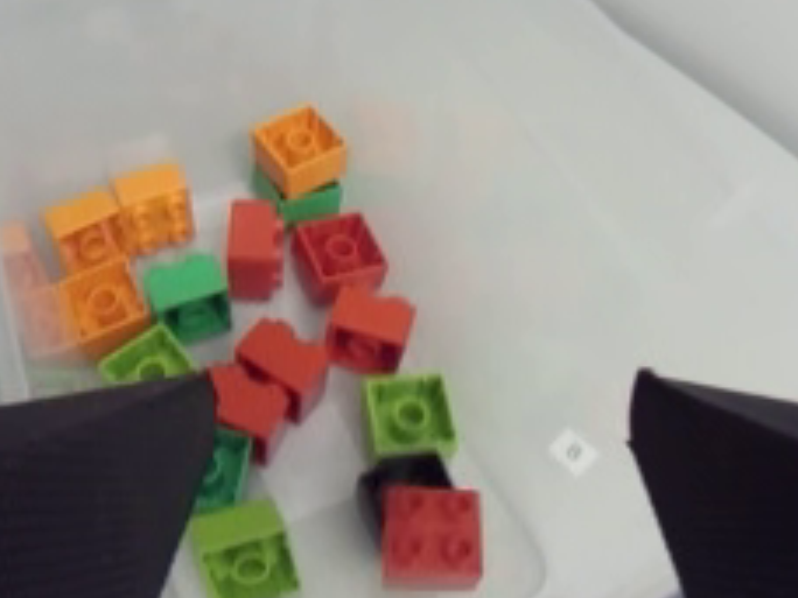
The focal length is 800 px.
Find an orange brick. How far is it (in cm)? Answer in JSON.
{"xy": [299, 141], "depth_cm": 35.0}
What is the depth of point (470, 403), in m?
0.31
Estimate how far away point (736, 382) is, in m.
0.18
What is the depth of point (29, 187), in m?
0.31
